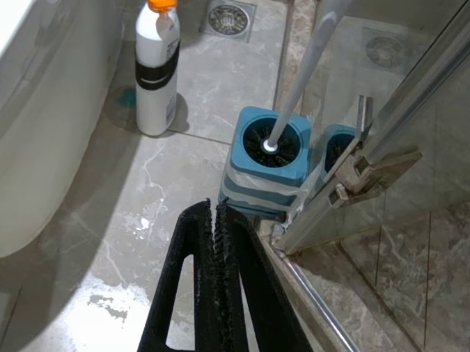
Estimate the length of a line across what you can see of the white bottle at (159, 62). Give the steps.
Actual size ~ 6.4 cm
Endpoints: (135, 62), (178, 63)
Size in the image = sqrt((178 - 135)**2 + (63 - 62)**2) = 43 px
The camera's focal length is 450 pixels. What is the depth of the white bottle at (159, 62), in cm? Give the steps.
Depth = focal length * actual size / size in the image = 450 * 6.4 / 43 = 67.0 cm
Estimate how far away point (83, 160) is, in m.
0.776
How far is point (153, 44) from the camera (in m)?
0.602
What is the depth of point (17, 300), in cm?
71.9
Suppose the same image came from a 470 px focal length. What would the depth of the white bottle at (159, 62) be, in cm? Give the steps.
Depth = focal length * actual size / size in the image = 470 * 6.4 / 43 = 70.0 cm
